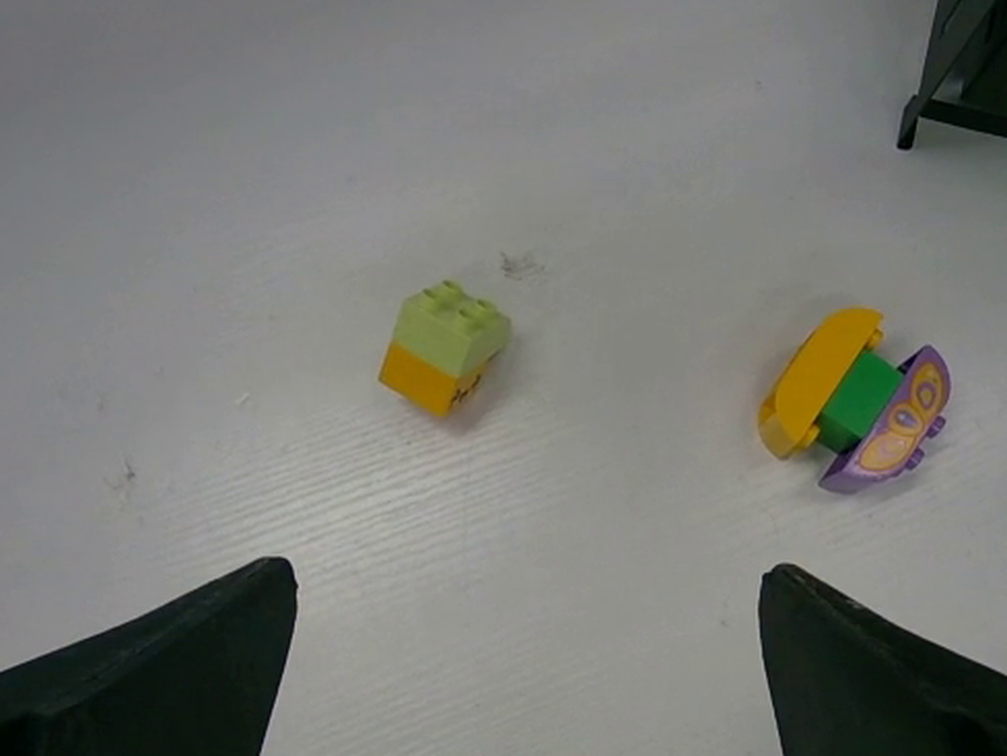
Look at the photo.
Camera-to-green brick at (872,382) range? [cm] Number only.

31.2

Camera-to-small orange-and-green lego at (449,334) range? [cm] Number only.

30.6

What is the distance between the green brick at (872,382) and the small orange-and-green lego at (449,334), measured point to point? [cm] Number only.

16.4

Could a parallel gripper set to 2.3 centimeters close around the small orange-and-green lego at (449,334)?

no

